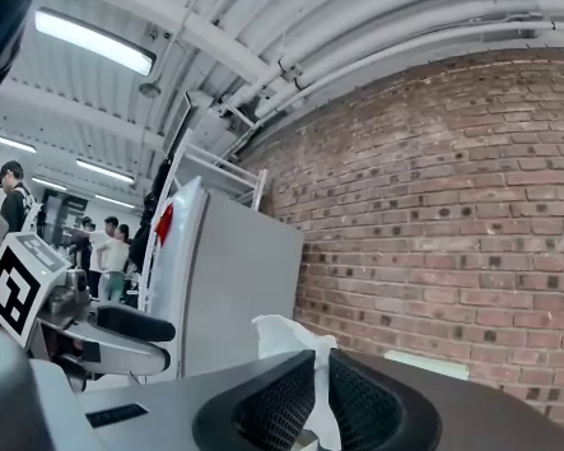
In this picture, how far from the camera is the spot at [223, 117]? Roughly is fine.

66 in

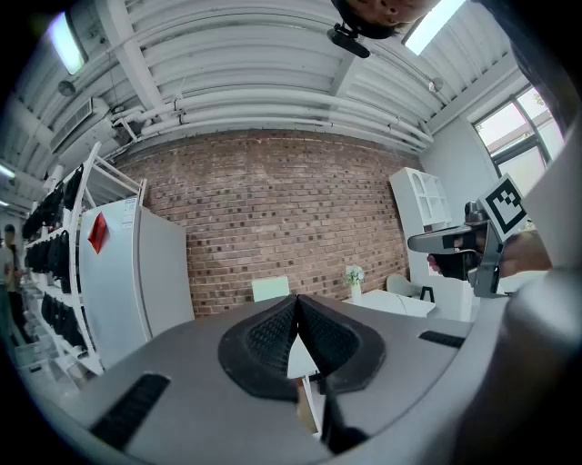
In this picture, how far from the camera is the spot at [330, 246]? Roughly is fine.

45 in

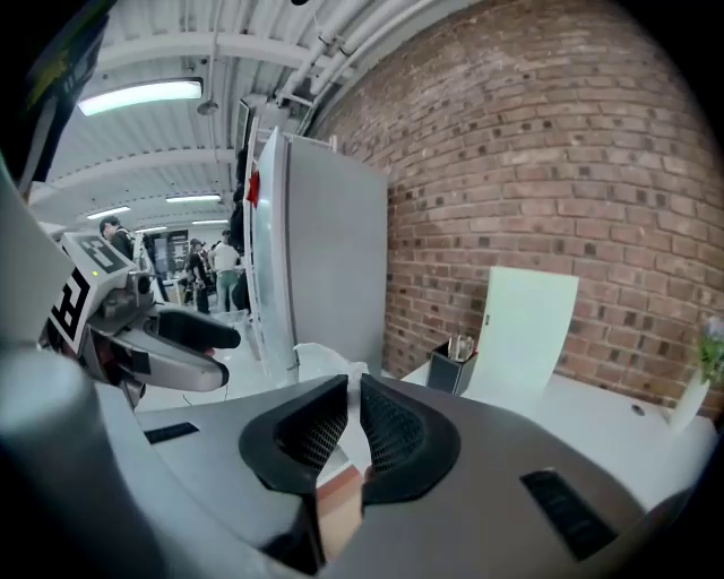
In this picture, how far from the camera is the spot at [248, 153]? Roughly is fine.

29 in

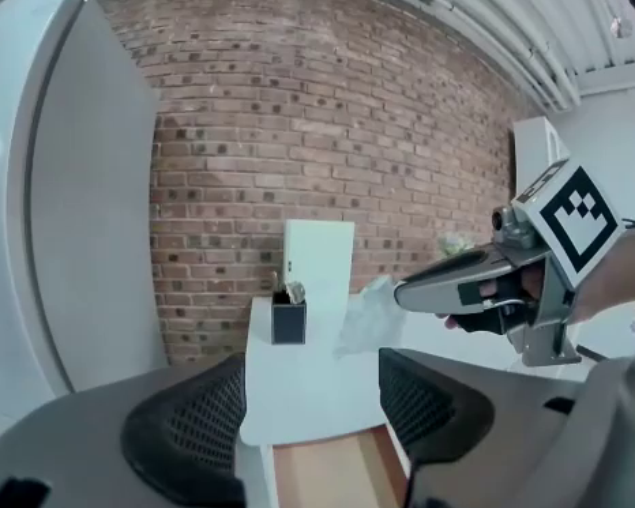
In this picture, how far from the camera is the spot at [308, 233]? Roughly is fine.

27 in

